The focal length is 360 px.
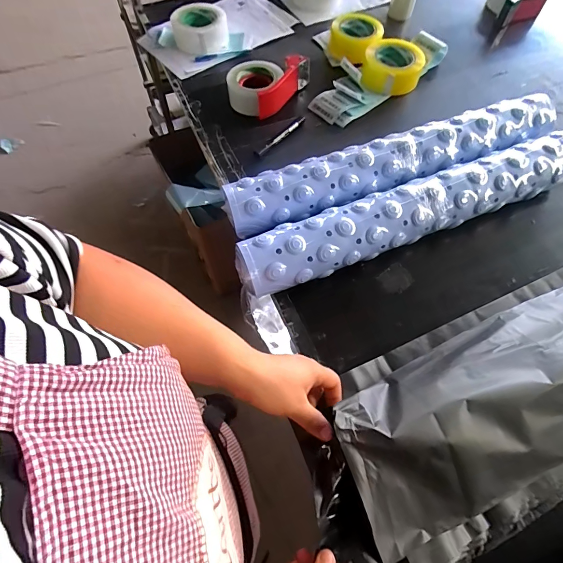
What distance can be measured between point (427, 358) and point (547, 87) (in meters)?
0.746

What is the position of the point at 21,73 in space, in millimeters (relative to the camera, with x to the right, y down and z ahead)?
(-1502, -1201, 2065)

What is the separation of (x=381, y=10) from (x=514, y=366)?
3.241 ft

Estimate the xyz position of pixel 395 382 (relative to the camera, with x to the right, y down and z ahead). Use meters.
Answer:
(0.132, 0.117, 0.414)

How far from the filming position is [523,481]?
37.6cm

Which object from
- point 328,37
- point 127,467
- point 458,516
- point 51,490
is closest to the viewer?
point 51,490

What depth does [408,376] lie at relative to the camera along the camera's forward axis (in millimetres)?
419

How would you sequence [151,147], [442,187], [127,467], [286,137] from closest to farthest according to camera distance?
[127,467], [442,187], [286,137], [151,147]

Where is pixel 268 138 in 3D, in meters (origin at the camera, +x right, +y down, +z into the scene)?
(-0.026, -0.277, 0.692)

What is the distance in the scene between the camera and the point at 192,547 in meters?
0.214

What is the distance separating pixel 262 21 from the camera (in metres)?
0.869

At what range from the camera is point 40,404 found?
0.577 ft

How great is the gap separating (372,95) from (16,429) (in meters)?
0.805

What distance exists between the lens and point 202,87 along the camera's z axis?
78.0 cm

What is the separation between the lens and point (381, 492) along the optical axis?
356 mm

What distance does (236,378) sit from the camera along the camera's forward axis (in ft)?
1.199

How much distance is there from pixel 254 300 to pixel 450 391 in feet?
2.225

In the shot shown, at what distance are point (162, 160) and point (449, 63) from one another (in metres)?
1.050

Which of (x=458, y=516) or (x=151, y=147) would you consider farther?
(x=151, y=147)

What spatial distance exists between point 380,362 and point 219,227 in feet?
3.742

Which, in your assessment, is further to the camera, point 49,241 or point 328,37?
point 328,37

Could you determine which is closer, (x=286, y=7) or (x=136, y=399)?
(x=136, y=399)

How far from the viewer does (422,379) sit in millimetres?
403
